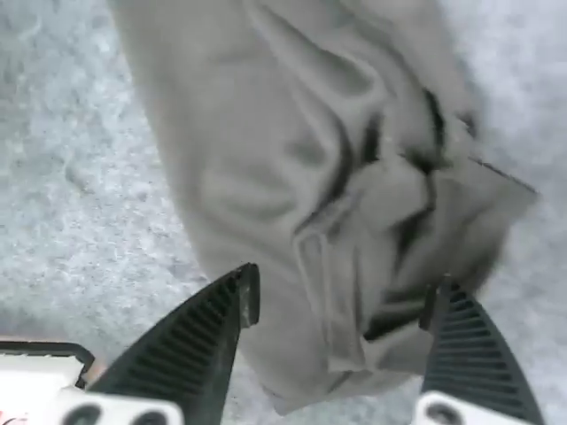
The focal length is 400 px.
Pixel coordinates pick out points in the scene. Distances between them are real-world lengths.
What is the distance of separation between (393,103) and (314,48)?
41 millimetres

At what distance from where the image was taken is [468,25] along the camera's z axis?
0.16m

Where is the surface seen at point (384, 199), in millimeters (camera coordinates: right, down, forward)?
(47, -4, 179)

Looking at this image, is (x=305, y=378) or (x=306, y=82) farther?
(x=305, y=378)

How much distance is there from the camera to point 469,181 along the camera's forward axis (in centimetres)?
17.7

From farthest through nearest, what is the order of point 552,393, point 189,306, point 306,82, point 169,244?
point 552,393, point 169,244, point 306,82, point 189,306

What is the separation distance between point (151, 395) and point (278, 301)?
0.15 m

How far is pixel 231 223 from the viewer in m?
0.20

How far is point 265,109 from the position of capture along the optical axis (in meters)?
0.18

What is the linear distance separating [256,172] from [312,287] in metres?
0.07

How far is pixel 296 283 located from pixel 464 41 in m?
0.14

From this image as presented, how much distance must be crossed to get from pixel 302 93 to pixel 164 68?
0.06 metres

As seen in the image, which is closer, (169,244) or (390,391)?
(169,244)

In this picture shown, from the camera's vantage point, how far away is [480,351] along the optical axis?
91mm

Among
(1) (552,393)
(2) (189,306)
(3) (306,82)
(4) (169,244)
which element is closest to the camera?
(2) (189,306)

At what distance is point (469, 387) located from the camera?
0.08 m

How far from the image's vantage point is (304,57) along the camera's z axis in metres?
0.17

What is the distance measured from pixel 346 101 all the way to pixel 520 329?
0.541 feet

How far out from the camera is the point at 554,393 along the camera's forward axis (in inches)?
9.80

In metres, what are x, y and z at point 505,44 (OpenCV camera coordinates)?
(0.090, -0.066, 0.161)

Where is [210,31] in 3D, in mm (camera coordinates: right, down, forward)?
(-28, -73, 165)

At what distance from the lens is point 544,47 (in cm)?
16.0

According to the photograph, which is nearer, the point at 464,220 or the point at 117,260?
the point at 464,220
